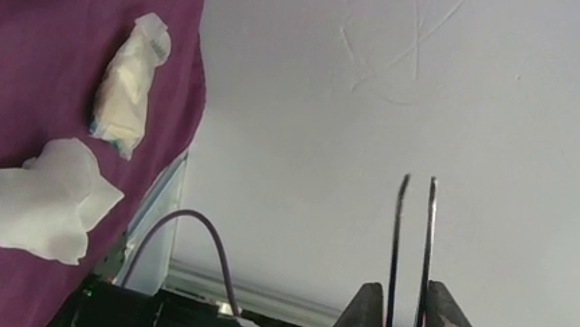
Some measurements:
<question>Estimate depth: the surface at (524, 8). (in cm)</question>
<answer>62.0 centimeters</answer>
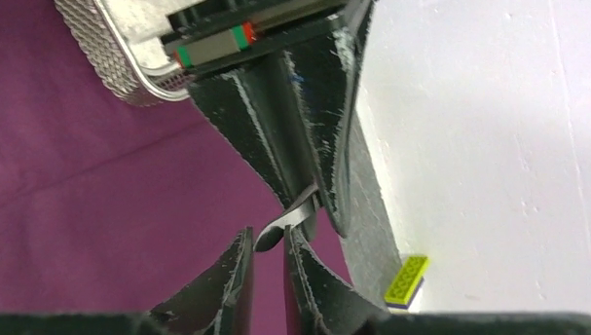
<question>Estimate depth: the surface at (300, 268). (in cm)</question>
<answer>10.3 centimeters</answer>
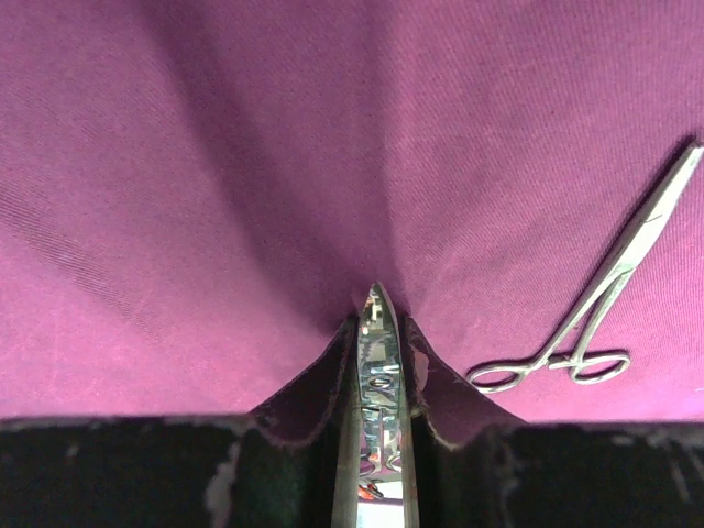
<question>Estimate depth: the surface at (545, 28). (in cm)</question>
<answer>6.7 centimeters</answer>
